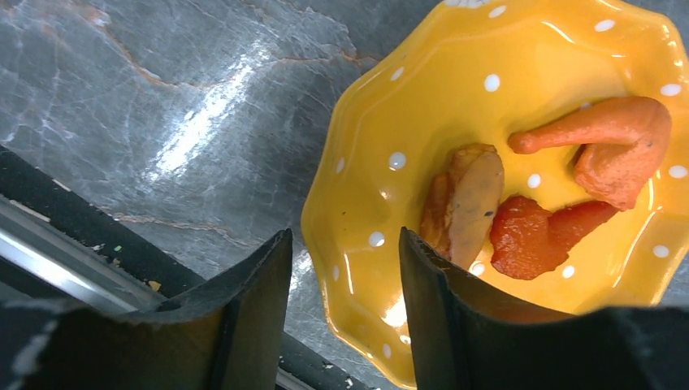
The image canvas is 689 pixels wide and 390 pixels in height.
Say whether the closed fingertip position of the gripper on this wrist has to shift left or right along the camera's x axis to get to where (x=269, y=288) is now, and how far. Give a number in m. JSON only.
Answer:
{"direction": "left", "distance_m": 0.021}

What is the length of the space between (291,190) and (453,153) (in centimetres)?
7.5

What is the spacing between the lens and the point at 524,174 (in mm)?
166

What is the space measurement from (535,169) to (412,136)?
0.210ft

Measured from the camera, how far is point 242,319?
2.96 inches

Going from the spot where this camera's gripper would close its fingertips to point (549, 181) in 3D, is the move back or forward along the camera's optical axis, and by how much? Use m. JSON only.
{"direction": "forward", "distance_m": 0.019}

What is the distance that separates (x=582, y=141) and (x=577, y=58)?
0.04 metres

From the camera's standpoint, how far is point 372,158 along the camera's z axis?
15.2 cm

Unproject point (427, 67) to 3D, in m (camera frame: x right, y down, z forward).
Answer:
(0.032, -0.053, 0.144)

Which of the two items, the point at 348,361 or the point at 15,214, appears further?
the point at 348,361

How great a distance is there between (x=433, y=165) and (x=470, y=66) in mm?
44

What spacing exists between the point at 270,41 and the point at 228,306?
110 millimetres

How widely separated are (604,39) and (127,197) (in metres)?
0.21

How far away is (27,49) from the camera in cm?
13.0

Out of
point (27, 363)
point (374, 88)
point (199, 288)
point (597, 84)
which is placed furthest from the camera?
point (597, 84)

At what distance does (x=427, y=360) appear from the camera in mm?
93

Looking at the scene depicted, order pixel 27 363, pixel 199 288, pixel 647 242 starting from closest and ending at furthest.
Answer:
pixel 27 363, pixel 199 288, pixel 647 242

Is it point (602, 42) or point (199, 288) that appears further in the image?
point (602, 42)

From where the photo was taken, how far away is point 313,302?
178 millimetres

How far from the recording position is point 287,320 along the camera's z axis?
0.18 m

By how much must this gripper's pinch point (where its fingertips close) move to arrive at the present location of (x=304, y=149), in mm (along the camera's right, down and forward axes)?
(-18, -40, 7)

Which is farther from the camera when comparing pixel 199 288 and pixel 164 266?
pixel 164 266

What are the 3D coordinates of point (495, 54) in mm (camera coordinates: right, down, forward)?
(62, -60, 148)

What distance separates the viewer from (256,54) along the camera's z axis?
14.3 cm

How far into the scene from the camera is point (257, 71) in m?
0.14

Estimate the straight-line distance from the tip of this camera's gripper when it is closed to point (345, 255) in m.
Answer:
0.01

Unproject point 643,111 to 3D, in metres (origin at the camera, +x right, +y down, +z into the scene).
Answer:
(0.124, -0.035, 0.146)
